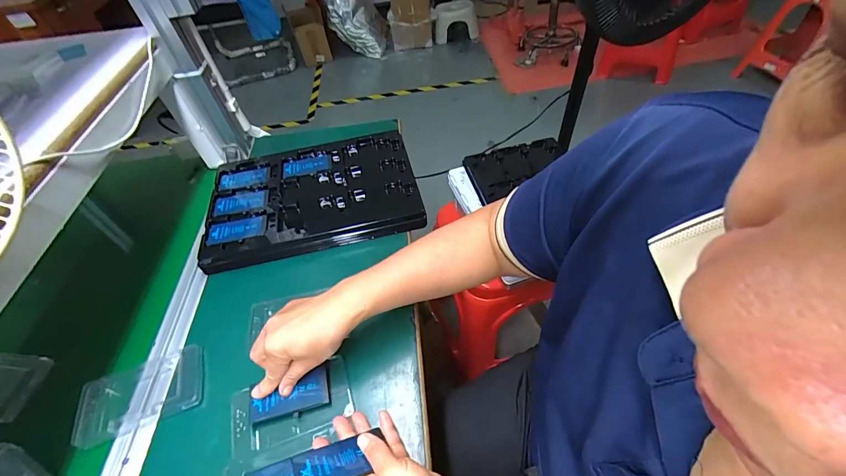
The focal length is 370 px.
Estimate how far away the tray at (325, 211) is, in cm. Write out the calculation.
Endpoints: (198, 251), (423, 202)
Physical span ≈ 38.0 cm
Span in pixels = √((423 - 198)² + (251 - 202)²) = 230 px
Distance from the camera = focal length · physical span / span in pixels = 370 · 38.0 / 230 = 61.1 cm
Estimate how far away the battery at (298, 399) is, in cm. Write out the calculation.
Endpoints: (249, 420), (328, 382)
Physical span ≈ 9.6 cm
Span in pixels = √((328 - 249)² + (420 - 382)²) = 88 px
Distance from the camera = focal length · physical span / span in pixels = 370 · 9.6 / 88 = 40.4 cm
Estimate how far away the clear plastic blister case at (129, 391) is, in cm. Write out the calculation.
Endpoints: (74, 422), (204, 370)
Physical span ≈ 16.4 cm
Span in pixels = √((204 - 74)² + (422 - 370)²) = 140 px
Distance from the camera = focal length · physical span / span in pixels = 370 · 16.4 / 140 = 43.3 cm
